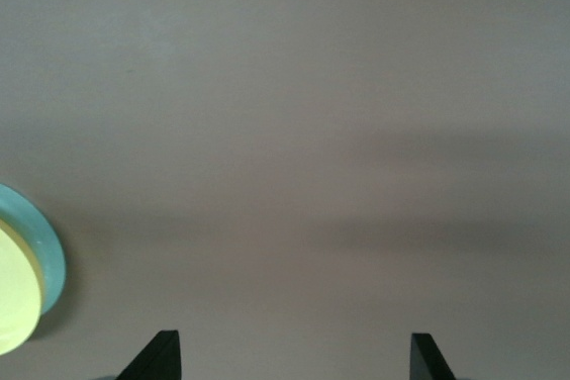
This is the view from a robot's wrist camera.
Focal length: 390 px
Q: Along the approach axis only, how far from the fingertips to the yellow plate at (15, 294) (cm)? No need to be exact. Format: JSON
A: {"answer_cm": 22}
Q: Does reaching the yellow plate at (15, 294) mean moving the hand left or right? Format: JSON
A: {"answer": "left"}
